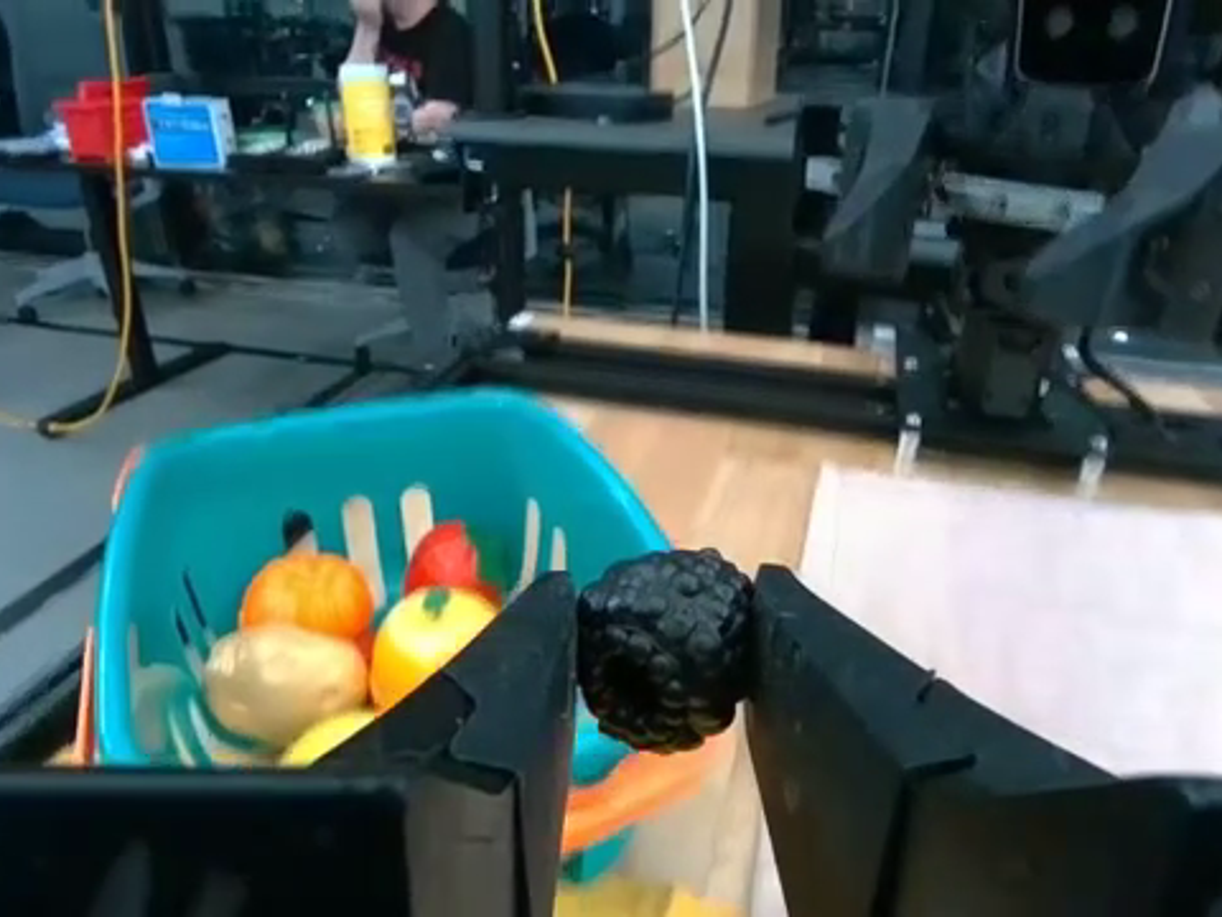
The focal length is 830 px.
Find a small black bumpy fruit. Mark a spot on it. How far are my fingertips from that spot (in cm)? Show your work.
Where the fingertips would meet: pixel (662, 611), depth: about 11.0 cm
Small black bumpy fruit: pixel (665, 612), depth: about 9.6 cm
Forward = object depth - fingertip depth = 9.6 - 11.0 = -1.4 cm
Right of the fingertips: about -0.1 cm
Down from the fingertips: about -0.2 cm
Straight-line distance = sqrt(forward^2 + right^2 + down^2) = sqrt((-1.4)^2 + (-0.1)^2 + (-0.2)^2) = 1.4 cm
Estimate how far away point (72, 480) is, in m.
2.126
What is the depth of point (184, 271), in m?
3.579
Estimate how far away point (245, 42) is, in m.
3.278
